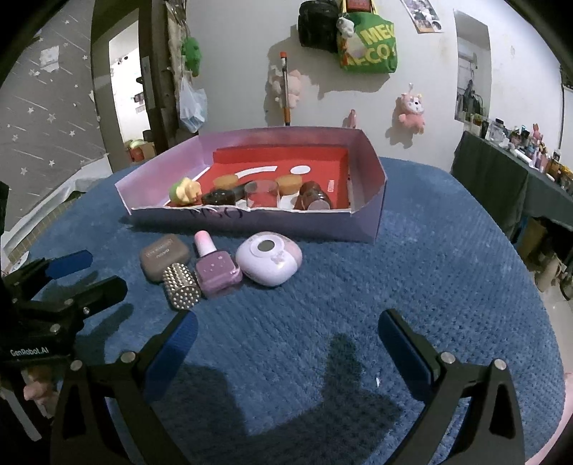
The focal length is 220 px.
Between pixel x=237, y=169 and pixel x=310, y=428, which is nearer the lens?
pixel x=310, y=428
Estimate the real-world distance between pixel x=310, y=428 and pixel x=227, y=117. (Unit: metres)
1.59
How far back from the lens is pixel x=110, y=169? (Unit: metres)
0.67
